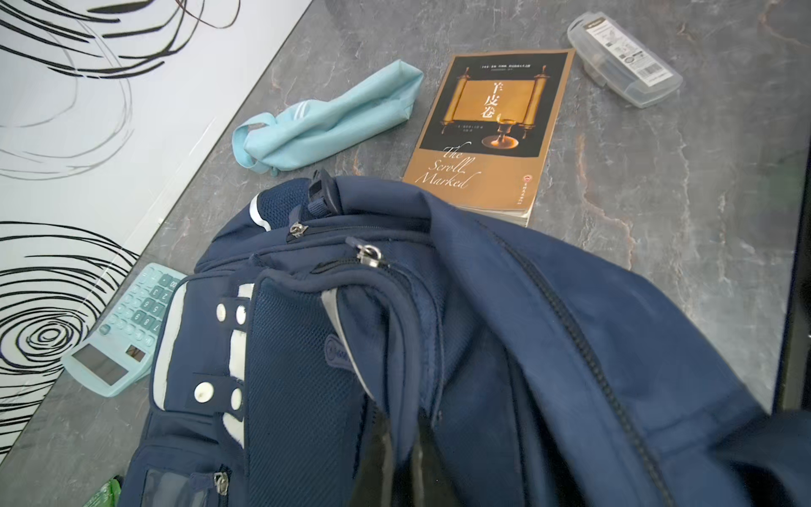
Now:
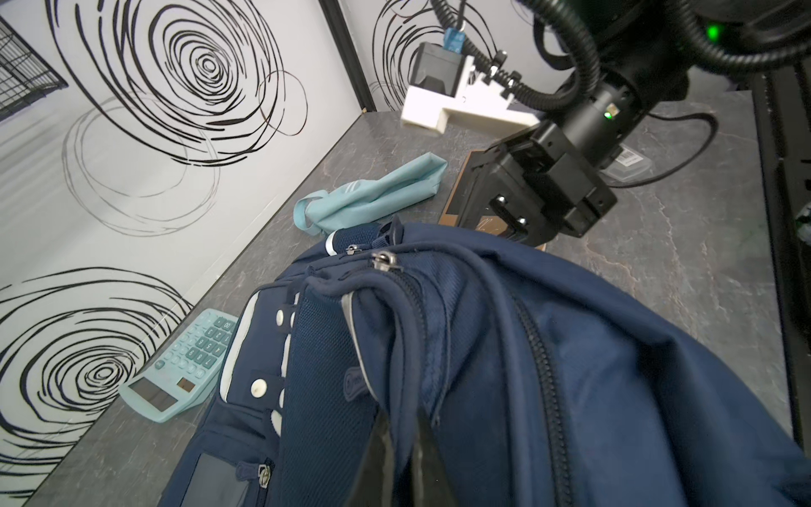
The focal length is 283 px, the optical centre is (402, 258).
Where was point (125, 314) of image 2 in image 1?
[53, 273]
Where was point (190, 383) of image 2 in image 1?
[140, 351]
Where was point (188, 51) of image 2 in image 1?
out of view
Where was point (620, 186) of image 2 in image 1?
[635, 112]
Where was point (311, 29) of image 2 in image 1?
out of view
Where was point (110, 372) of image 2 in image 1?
[57, 333]
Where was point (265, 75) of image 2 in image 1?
out of view
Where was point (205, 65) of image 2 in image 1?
out of view
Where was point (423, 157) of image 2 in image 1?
[392, 68]
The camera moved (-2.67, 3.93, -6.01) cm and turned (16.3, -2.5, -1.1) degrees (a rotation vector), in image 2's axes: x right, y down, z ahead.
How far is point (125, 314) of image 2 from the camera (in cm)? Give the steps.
Match in image 1: (53, 273)
Lens distortion: small
Without the rotation = (53, 273) rotated by (-16.3, 2.5, 1.1) degrees = (65, 347)
Parallax in x = 65 - 125 = -60 px
Pixels from centre = 65 - 402 = -337 px
Depth = (focal length * move right - pixels from centre * move ahead) / parallax = (283 * (-2.67) - (-337) * (-6.01)) / (-60) = (-755.61 - 2025.37) / (-60) = -2780.98 / (-60) = 46.3 cm
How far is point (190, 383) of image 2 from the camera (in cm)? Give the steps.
Match in image 1: (140, 351)
Lens distortion: small
Without the rotation = (140, 351) rotated by (-16.3, 2.5, 1.1) degrees = (124, 440)
Parallax in x = 124 - 190 = -66 px
Pixels from centre = 124 - 402 = -278 px
Depth = (focal length * move right - pixels from centre * move ahead) / parallax = (283 * (-2.67) - (-278) * (-6.01)) / (-66) = (-755.61 - 1670.78) / (-66) = -2426.39 / (-66) = 36.8 cm
